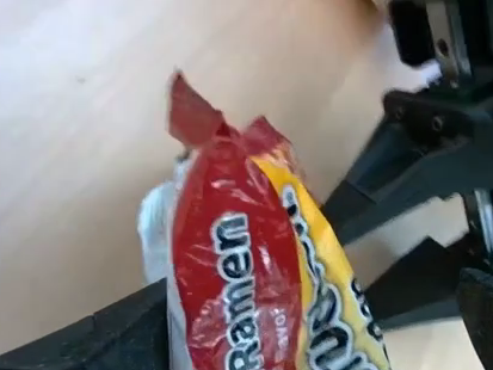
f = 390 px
Give me the side offset to the red Maruchan noodle packet, measured from the fingertips. -> left 12 mm
how far is the red Maruchan noodle packet off the gripper line vertically in the hand cam -> down 8 mm
please estimate depth for the red Maruchan noodle packet -> ~91 mm
